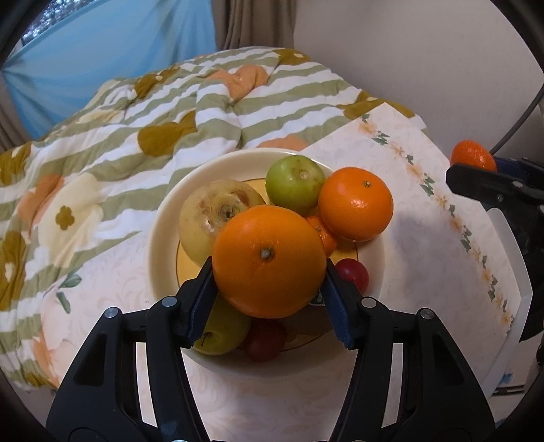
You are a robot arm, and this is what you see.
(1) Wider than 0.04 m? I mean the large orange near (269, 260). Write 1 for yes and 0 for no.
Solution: 1
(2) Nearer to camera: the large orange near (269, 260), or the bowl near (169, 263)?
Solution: large orange
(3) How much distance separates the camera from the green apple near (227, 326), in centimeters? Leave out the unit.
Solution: 10.9
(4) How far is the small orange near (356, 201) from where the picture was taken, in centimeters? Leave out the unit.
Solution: 13.0
